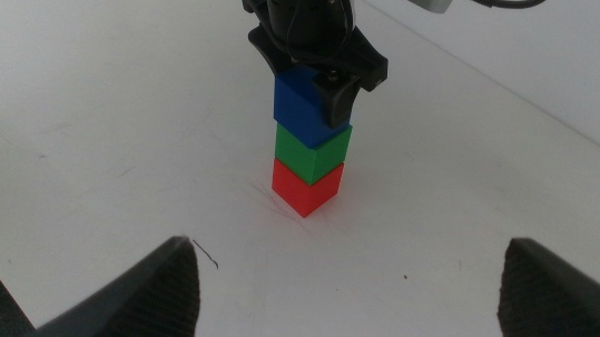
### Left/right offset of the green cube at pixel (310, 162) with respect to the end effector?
2.0 centimeters left

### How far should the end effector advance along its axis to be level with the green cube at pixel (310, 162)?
about 31.5 centimeters

